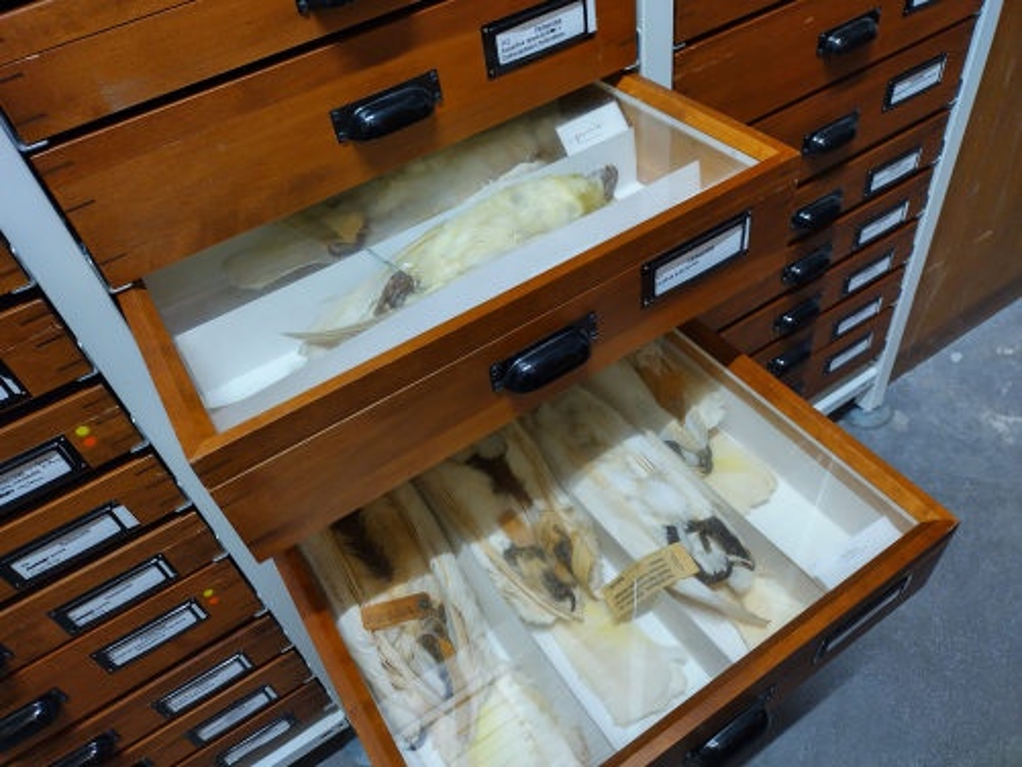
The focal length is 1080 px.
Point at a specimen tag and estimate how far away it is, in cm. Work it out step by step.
Pixel: (647, 578)
Opposite edges: (606, 604), (688, 553)
Size in the image = sqrt((688 - 606)^2 + (604 - 553)^2) = 97 px
True size: about 8.7 cm
Distance from the camera = focal length * true size / size in the image = 1080 * 8.7 / 97 = 96.9 cm
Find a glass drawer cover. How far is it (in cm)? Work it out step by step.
Pixel: (421, 247)
Opposite edges: (182, 351), (696, 131)
Size in the image = sqrt((696 - 182)^2 + (351 - 131)^2) = 559 px
True size: about 48.8 cm
Distance from the camera = focal length * true size / size in the image = 1080 * 48.8 / 559 = 94.3 cm
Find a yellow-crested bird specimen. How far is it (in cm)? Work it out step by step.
Pixel: (460, 251)
Opposite edges: (296, 337), (610, 166)
Size in the image = sqrt((610 - 296)^2 + (337 - 166)^2) = 358 px
True size: about 31.1 cm
Distance from the camera = focal length * true size / size in the image = 1080 * 31.1 / 358 = 93.8 cm
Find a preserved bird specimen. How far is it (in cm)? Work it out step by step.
Pixel: (398, 200)
Opposite edges: (227, 274), (553, 127)
Size in the image = sqrt((553 - 227)^2 + (274 - 127)^2) = 358 px
True size: about 33.5 cm
Distance from the camera = focal length * true size / size in the image = 1080 * 33.5 / 358 = 101.1 cm
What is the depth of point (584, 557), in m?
1.02
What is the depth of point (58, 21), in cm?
71.3
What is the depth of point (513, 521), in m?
1.03
